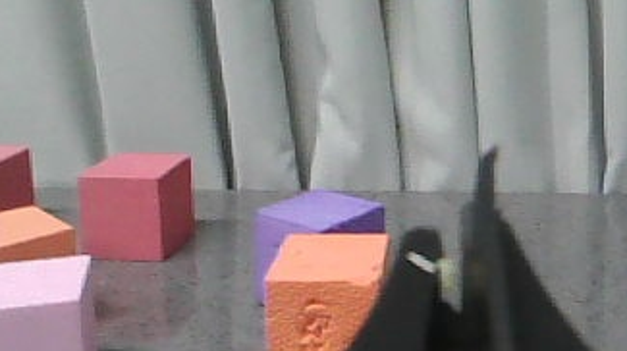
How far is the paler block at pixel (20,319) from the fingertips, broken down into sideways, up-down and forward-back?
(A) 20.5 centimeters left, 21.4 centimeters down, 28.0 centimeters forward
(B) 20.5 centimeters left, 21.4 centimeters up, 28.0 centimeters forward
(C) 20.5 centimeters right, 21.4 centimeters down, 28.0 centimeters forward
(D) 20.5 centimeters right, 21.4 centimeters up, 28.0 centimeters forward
(A) 20.5 centimeters left, 21.4 centimeters down, 28.0 centimeters forward
